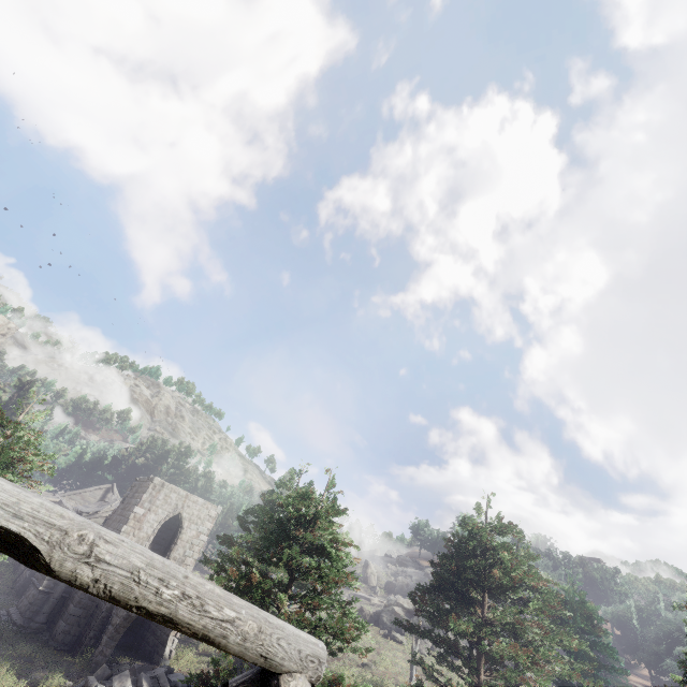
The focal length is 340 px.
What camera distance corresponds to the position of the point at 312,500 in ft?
43.3

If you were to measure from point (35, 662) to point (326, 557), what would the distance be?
59.8 feet

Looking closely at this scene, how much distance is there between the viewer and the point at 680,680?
400 inches

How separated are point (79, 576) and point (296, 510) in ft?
33.9

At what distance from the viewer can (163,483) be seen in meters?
25.5

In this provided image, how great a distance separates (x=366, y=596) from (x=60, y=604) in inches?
1868

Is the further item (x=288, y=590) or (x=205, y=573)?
(x=205, y=573)

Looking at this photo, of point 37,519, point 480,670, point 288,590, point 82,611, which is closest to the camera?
point 37,519

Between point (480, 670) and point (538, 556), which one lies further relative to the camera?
point (538, 556)

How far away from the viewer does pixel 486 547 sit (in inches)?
704

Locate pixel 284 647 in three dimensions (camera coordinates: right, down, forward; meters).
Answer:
(-0.64, 3.32, 3.75)

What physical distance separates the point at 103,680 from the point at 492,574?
18.5m

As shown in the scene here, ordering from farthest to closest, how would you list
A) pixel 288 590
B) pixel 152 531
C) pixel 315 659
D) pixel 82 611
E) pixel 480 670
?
pixel 152 531 → pixel 82 611 → pixel 480 670 → pixel 288 590 → pixel 315 659

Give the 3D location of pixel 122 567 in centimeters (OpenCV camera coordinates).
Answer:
(-198, 201, 308)

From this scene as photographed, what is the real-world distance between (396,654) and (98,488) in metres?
38.4

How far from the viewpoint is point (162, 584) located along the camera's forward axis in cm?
323

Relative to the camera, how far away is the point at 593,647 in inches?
917

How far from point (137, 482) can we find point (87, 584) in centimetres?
2950

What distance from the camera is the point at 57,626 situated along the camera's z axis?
20281 mm

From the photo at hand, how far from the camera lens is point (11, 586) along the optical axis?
27375 millimetres

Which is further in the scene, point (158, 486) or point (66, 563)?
point (158, 486)

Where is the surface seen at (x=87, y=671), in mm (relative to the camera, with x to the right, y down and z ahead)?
(-12717, 16289, 17062)

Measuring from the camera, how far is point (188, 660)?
20.4m
